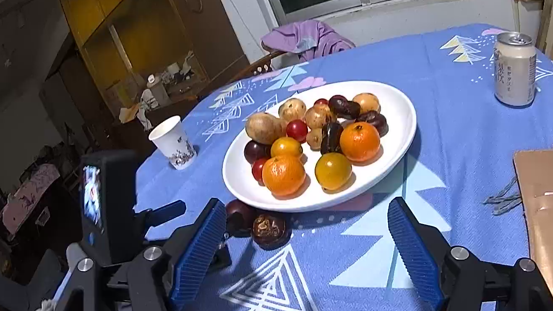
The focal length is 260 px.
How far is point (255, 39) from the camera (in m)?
1.529
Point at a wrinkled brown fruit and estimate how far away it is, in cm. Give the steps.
Position in the image: (269, 228)
Edges: (251, 231), (290, 231)
Apparent size = 290 − 251 = 39 px
Actual size ≈ 3.8 cm
Distance from the camera = focal length × actual size / apparent size = 260 × 3.8 / 39 = 25.3 cm
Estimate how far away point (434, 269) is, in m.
0.069
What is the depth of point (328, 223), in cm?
24.6
